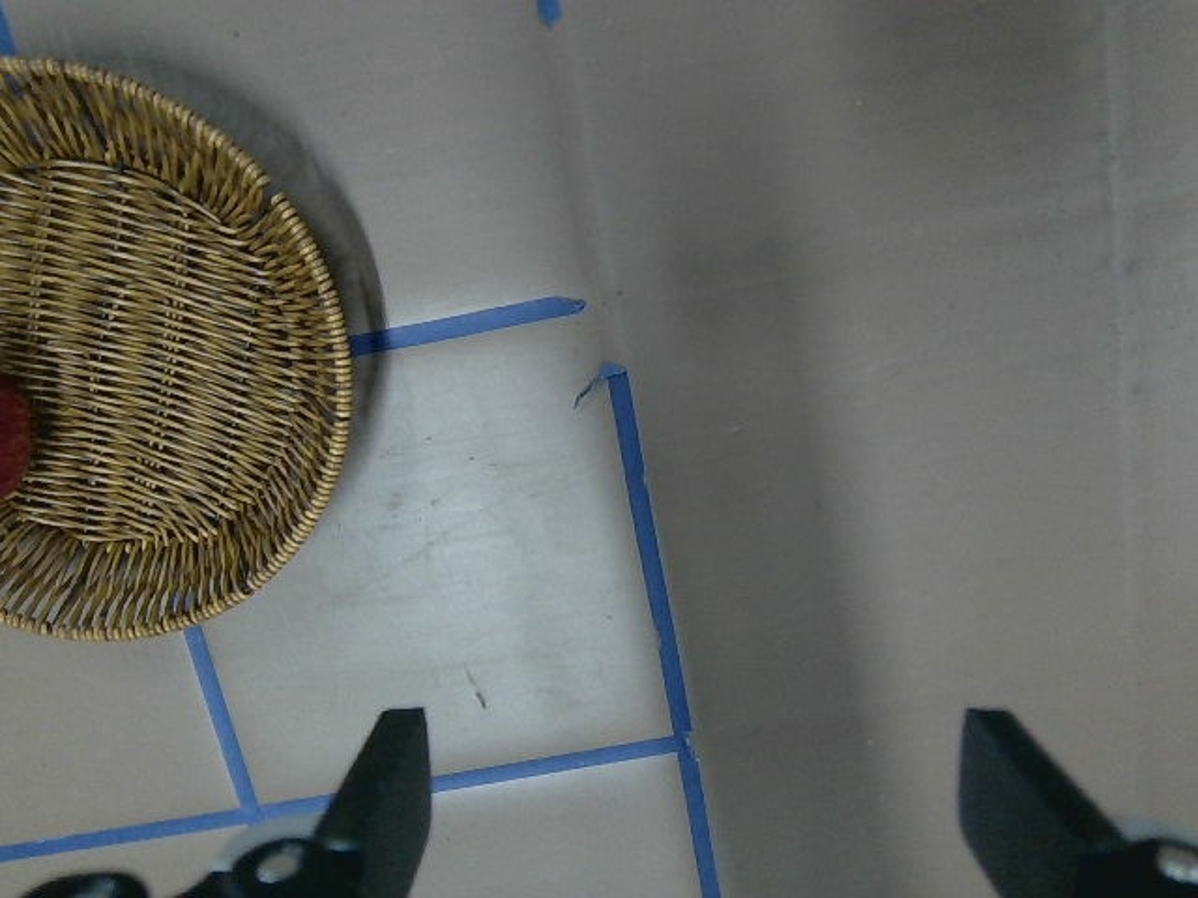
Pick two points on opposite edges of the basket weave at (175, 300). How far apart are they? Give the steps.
Real size ~ 22.7 cm
Edges: (175, 105), (175, 627)
Size in pixels = 627 - 105 = 522 px
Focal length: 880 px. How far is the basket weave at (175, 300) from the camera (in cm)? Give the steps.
Distance = focal length * real size / size in pixels = 880 * 22.7 / 522 = 38.3 cm
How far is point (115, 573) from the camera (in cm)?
41.9
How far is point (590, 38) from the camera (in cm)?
36.9
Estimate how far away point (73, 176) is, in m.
0.377
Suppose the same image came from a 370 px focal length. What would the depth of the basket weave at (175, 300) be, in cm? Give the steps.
Distance = focal length * real size / size in pixels = 370 * 22.7 / 522 = 16.1 cm
